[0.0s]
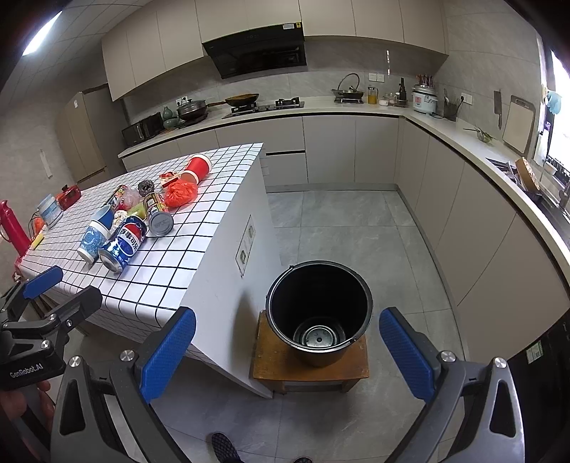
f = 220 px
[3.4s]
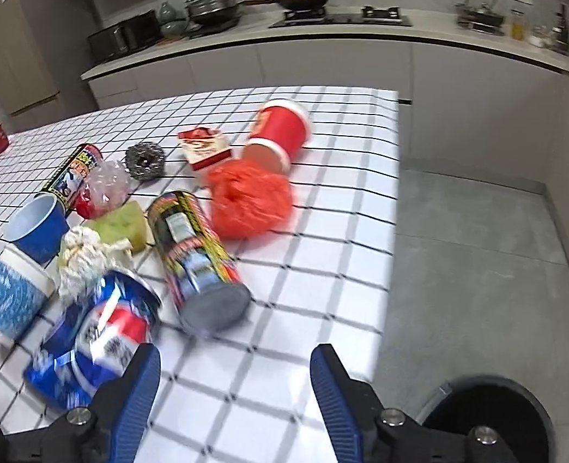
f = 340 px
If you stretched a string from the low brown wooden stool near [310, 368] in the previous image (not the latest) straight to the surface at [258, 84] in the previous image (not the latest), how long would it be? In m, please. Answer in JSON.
{"answer_m": 2.38}
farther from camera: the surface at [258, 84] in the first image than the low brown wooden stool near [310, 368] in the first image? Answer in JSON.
{"answer": true}
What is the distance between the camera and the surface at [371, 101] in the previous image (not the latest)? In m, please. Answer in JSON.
{"answer_m": 1.62}
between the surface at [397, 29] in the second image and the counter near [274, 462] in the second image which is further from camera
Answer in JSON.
{"answer": "surface at [397, 29] in the second image"}
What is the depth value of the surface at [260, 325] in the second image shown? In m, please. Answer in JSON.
{"answer_m": 0.23}
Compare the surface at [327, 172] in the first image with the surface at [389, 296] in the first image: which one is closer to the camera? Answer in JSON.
{"answer": "surface at [389, 296] in the first image"}
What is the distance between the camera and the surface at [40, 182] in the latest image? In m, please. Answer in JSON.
{"answer_m": 0.50}
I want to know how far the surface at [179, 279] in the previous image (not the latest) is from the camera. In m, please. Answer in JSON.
{"answer_m": 0.30}
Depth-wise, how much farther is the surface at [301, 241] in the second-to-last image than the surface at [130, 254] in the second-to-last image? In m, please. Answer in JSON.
{"answer_m": 1.28}
